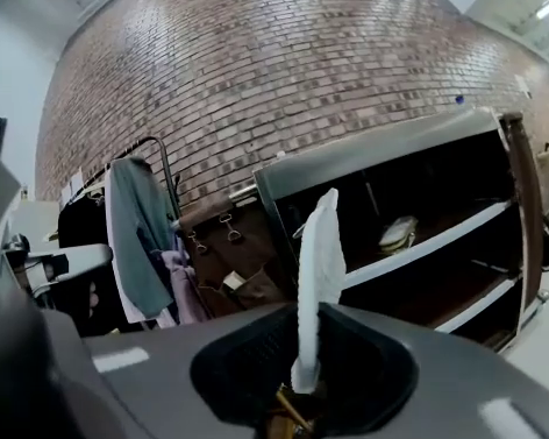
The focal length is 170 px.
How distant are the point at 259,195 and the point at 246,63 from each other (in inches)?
38.86

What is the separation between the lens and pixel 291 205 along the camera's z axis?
1.282 ft

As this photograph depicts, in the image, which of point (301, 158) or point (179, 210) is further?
point (179, 210)

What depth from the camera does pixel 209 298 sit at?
43.4 cm

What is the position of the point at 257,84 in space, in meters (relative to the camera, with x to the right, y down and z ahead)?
(-0.122, -0.737, 0.833)

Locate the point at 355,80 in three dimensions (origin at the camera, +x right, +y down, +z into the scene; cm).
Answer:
(42.1, -78.8, 75.4)

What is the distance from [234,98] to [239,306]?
3.226ft

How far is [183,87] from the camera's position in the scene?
2.944 ft

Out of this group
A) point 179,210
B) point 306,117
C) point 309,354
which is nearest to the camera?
point 309,354

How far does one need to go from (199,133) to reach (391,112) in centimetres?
106.4

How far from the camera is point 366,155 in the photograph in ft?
1.046

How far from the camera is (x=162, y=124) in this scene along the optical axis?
3.033ft

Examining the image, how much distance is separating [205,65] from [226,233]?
1.127 meters

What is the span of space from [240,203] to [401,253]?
40.6 centimetres

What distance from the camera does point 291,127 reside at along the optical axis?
0.817 metres

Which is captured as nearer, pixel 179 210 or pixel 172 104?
pixel 179 210

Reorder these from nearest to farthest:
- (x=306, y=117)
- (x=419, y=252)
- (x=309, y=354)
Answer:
(x=309, y=354)
(x=419, y=252)
(x=306, y=117)

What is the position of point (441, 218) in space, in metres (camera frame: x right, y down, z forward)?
(0.526, 0.001, 0.404)

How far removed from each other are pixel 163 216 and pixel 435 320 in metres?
1.129

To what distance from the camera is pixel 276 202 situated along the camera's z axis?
37.6 centimetres

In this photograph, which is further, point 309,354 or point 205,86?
point 205,86

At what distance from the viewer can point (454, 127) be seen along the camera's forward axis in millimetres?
262

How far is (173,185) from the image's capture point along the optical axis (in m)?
0.690
